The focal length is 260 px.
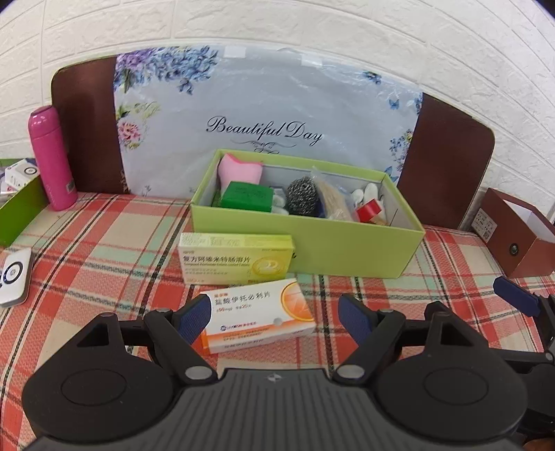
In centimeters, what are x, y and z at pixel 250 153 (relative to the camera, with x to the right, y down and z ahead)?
(-3.7, -12.6, 38.7)

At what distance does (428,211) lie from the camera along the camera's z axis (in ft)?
1.498

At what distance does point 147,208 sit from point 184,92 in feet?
0.645

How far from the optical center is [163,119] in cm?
34.4

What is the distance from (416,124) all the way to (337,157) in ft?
0.501

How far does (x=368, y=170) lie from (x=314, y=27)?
0.811 ft

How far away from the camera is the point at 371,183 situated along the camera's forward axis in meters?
0.411

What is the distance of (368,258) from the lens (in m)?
0.308

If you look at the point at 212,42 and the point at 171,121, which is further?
the point at 171,121

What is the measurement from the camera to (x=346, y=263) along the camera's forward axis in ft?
1.036

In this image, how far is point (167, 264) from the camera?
30.9 cm

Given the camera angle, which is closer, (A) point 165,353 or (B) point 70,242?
(A) point 165,353

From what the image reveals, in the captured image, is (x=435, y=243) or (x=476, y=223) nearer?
(x=435, y=243)

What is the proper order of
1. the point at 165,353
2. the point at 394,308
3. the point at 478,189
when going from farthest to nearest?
the point at 478,189 > the point at 394,308 > the point at 165,353

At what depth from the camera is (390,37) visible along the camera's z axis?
0.282m

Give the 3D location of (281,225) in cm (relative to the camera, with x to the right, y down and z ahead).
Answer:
(0.8, -1.0, 27.4)

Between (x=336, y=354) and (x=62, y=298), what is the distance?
33.4cm

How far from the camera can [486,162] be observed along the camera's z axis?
38.1 centimetres

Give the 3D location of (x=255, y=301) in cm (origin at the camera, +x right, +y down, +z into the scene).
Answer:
(-1.9, 7.0, 26.5)

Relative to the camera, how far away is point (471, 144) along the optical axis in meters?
0.363

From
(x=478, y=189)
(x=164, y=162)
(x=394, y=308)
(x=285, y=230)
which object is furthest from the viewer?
(x=478, y=189)

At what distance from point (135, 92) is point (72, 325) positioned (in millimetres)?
337

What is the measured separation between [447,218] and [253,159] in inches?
16.73
